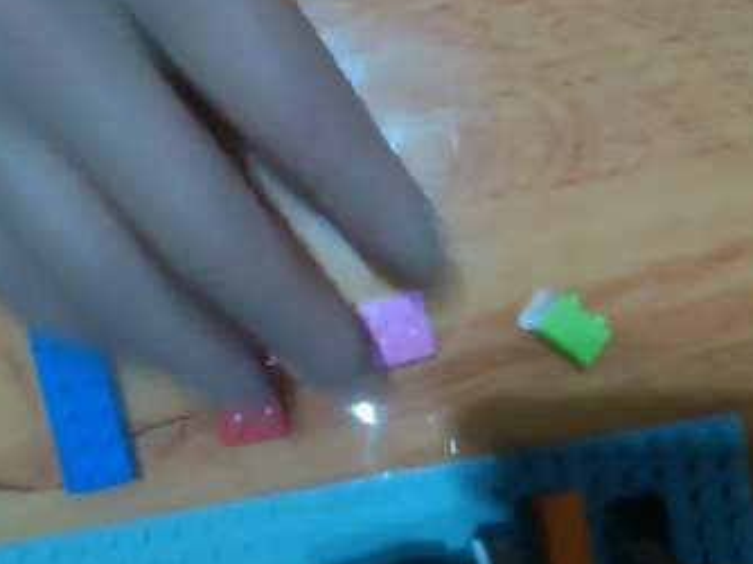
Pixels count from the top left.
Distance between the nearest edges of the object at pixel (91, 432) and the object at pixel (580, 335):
103 mm
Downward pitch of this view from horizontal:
89°
